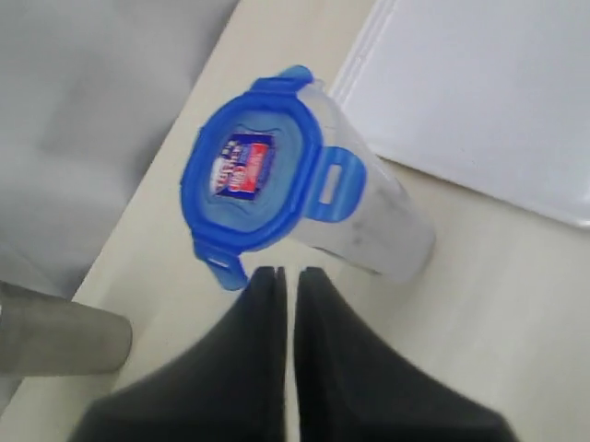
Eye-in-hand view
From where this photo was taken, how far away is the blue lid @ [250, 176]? 22.2 cm.
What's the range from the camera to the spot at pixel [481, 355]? 29.7 cm.
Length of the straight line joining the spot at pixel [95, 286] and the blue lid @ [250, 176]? 42.9 cm.
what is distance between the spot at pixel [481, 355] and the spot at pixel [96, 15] 48.1 cm.
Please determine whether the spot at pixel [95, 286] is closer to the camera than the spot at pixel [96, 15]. No.
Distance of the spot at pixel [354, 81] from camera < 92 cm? Yes.
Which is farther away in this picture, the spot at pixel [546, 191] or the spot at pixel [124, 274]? The spot at pixel [124, 274].
